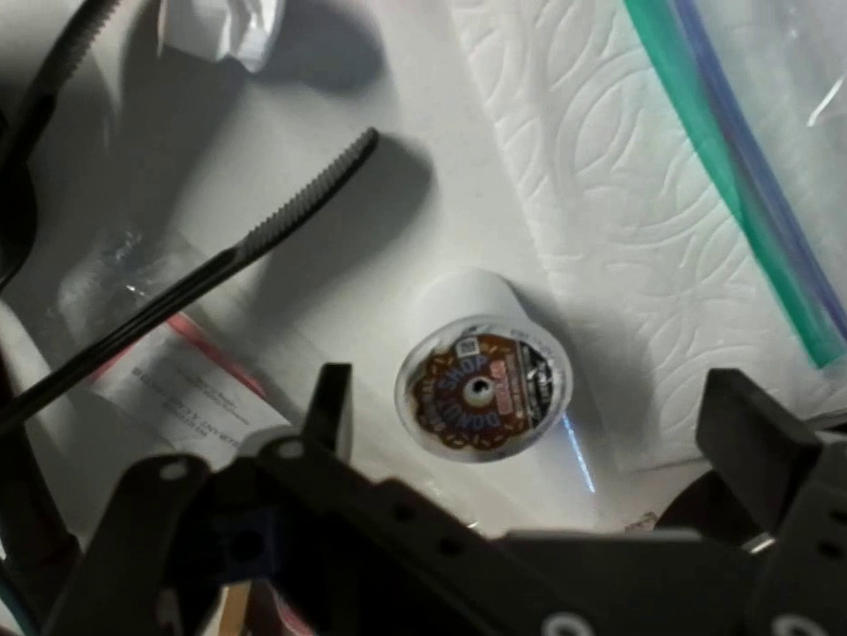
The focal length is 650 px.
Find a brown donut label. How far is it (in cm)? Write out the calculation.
Position in the image: (479, 394)
Edges: (407, 392), (552, 392)
Span in pixels = 552 − 407 = 145 px
Actual span ≈ 4.1 cm
Distance from the camera = focal length × actual span ÷ span in pixels = 650 × 4.1 ÷ 145 = 18.4 cm
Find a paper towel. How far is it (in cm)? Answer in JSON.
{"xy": [655, 276], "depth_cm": 21.3}
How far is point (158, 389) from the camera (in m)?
0.224
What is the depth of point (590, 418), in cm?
24.1
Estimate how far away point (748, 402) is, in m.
0.138
